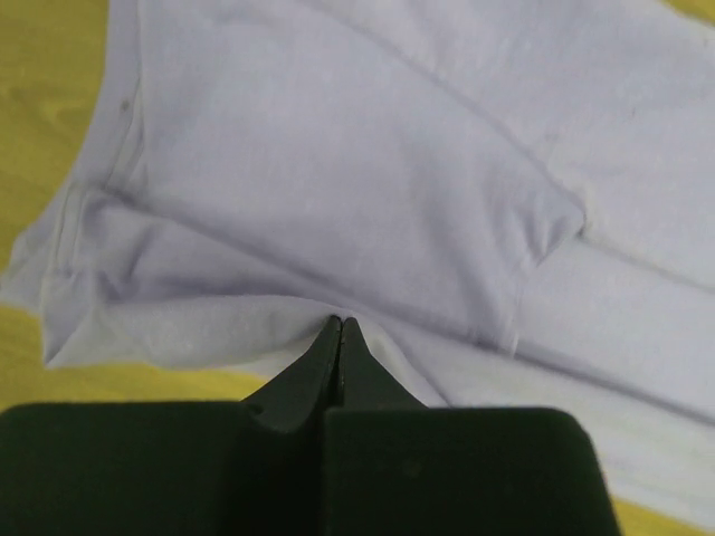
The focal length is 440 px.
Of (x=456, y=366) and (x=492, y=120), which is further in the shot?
(x=456, y=366)

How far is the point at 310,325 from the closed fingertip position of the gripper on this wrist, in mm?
52

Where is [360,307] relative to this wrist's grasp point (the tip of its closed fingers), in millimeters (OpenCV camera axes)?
(6, -1, 76)

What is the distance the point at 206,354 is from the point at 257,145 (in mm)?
100

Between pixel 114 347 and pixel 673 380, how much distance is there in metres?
0.300

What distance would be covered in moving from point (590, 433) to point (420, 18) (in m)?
0.239

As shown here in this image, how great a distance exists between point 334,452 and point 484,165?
0.201 m

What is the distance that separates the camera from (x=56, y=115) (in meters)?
0.198

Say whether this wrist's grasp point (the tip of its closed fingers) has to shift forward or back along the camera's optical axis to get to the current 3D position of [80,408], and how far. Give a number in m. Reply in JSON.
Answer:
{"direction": "back", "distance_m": 0.115}

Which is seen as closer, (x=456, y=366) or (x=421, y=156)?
(x=421, y=156)

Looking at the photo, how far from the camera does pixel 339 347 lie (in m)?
0.114

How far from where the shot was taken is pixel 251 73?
7.77 inches

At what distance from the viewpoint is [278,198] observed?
8.30 inches

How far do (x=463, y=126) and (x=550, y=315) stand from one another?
0.108m

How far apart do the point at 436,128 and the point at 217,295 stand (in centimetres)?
13.2

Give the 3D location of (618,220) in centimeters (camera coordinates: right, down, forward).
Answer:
(13.1, -2.7, 22.0)

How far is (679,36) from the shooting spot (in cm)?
20.1

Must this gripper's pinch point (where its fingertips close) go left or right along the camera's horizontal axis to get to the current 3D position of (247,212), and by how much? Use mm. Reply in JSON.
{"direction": "left", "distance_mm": 48}

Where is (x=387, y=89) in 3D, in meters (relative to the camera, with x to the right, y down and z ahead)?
(0.012, -0.085, 0.201)

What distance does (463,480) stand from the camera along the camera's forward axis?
0.097 ft

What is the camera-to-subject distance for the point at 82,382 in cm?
23.0

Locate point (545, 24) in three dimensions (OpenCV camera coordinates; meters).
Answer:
(0.085, -0.114, 0.197)

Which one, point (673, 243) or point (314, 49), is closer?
point (314, 49)

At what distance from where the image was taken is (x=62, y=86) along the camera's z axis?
19.6 centimetres

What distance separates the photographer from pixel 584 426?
0.248 m
